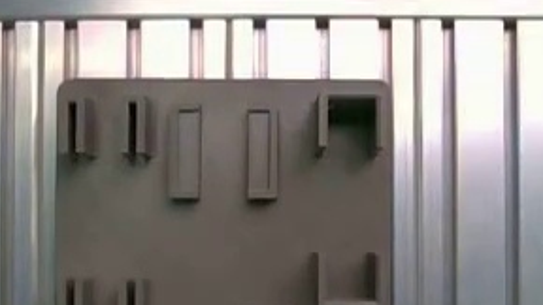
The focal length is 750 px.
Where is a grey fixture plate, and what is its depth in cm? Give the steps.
Pixel: (223, 208)
Edge pixels: (56, 254), (388, 257)
Span in the image = √((388 − 56)² + (257 − 254)²) = 332 px
True span ≈ 20.2 cm
Depth = focal length × true span / span in the image = 750 × 20.2 / 332 = 45.6 cm
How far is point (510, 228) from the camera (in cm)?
47.2
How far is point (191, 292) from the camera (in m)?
0.458
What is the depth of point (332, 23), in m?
0.470
